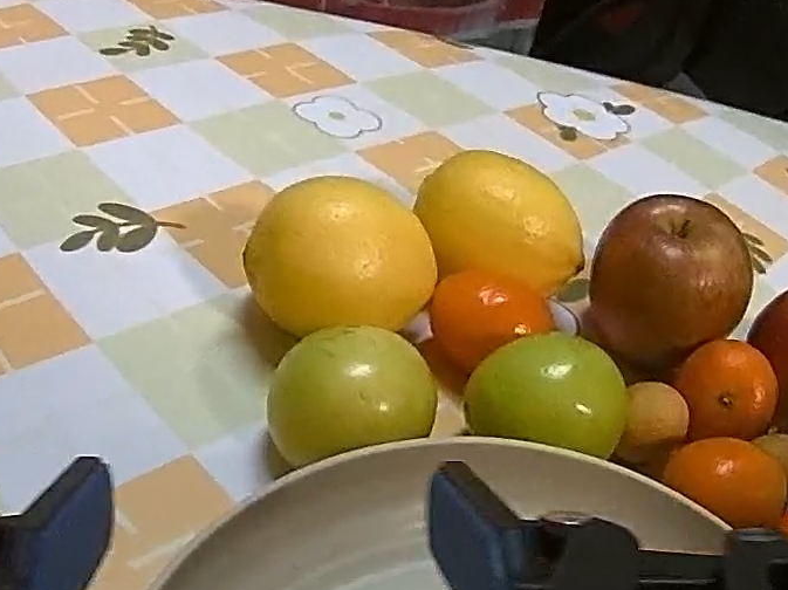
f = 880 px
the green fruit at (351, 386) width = 47 millimeters
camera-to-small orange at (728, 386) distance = 263 millimeters
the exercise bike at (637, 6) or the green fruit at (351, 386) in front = the green fruit
